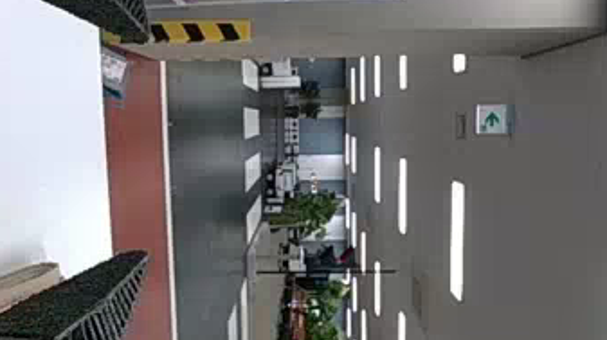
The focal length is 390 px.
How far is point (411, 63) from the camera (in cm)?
599.5
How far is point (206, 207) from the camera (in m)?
4.390
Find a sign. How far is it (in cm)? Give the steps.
Location: (492, 114)
Opposite edges: (476, 119), (512, 119)
Size in the image = 512 - 476 = 36 px
Actual size ~ 27.4 cm
Depth = focal length * actual size / size in the image = 390 * 27.4 / 36 = 296.8 cm
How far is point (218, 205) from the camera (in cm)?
492.9
